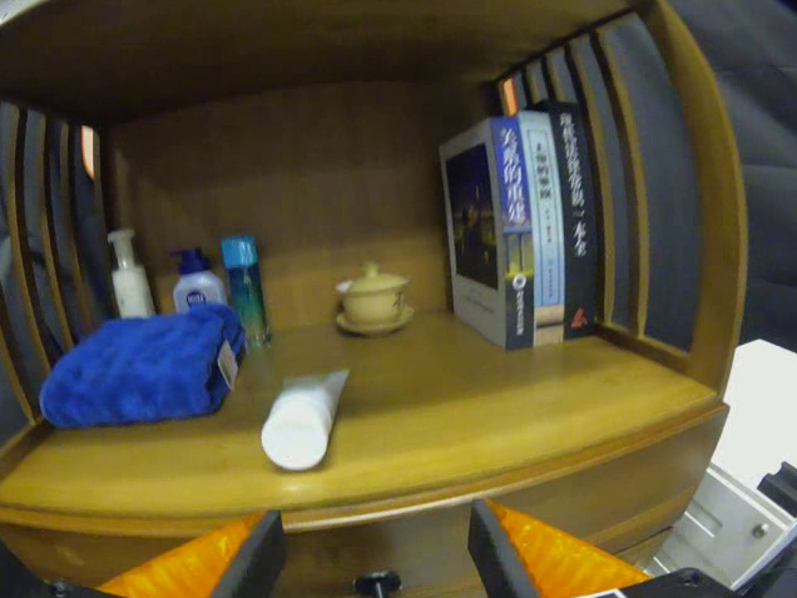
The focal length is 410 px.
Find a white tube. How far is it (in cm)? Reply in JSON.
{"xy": [303, 421], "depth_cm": 23.2}
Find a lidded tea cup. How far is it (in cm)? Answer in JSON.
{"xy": [374, 300], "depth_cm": 46.4}
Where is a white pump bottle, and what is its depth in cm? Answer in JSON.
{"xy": [130, 277], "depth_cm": 45.9}
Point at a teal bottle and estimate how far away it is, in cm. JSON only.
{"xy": [244, 286], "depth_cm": 48.2}
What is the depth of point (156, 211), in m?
0.478
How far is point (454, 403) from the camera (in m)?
0.309
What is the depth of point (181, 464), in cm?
25.6
